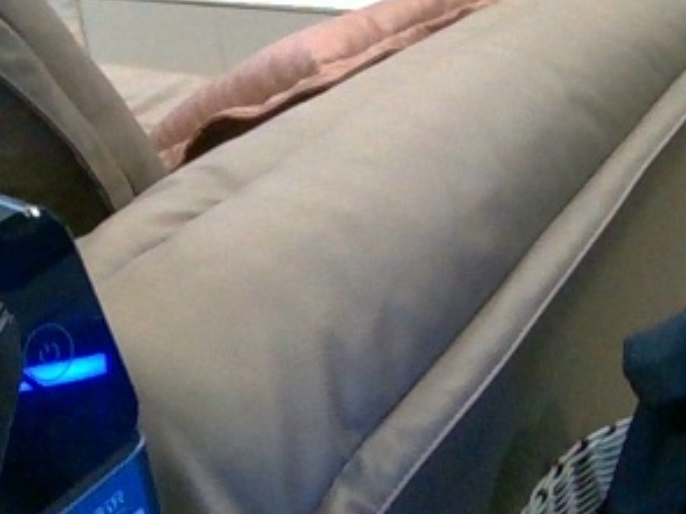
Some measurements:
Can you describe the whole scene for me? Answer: The padded arm of a beige sofa runs diagonally across the view, with a pinkish cushion or cloth behind it. At the left edge is a glossy dark device with a power symbol and a blue light. At the lower right, dark fabric sits by the rim of a woven basket.
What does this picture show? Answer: It shows a close view of a beige sofa's arm, with a dark device on one side and part of a woven basket on the other.
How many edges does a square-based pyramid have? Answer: A square-based pyramid has eight edges.
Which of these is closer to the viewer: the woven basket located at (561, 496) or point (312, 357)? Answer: Point (312, 357).
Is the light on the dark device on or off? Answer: On, glowing blue
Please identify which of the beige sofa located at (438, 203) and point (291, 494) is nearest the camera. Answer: Point (291, 494).
